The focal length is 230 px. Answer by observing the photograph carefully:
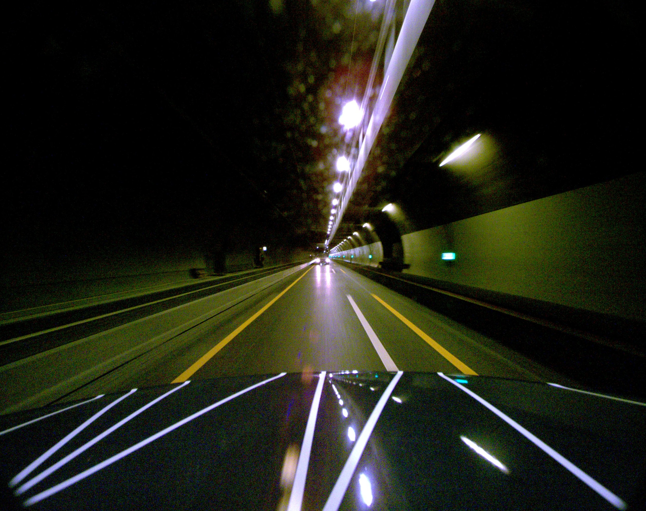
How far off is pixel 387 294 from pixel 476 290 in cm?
363

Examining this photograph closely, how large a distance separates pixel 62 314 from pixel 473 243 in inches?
611

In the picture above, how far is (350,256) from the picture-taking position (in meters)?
57.2

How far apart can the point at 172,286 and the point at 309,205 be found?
60.7 ft

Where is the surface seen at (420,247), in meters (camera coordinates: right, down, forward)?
(6.52, -0.68, 15.37)

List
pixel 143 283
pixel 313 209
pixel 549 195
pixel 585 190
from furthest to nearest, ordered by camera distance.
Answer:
pixel 313 209
pixel 143 283
pixel 549 195
pixel 585 190

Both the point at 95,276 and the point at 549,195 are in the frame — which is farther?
the point at 95,276

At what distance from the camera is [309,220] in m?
41.4

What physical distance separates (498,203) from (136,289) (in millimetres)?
16995

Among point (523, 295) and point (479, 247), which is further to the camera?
point (479, 247)

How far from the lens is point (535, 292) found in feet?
22.5

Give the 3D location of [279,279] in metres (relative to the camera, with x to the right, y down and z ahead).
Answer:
(-2.87, 1.40, 14.62)

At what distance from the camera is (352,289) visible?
1113 centimetres

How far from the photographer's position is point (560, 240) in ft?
20.2

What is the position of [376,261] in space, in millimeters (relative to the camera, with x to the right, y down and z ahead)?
(6523, 452, 28252)

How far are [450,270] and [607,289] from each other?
6502 mm

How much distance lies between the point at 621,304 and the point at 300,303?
7.94 metres

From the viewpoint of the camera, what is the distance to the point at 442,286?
35.8ft

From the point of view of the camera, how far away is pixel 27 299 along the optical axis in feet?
25.4

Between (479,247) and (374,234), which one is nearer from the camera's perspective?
(479,247)

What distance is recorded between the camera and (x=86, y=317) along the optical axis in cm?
703

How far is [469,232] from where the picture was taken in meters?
9.97

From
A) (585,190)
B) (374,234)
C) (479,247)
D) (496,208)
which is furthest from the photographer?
(374,234)
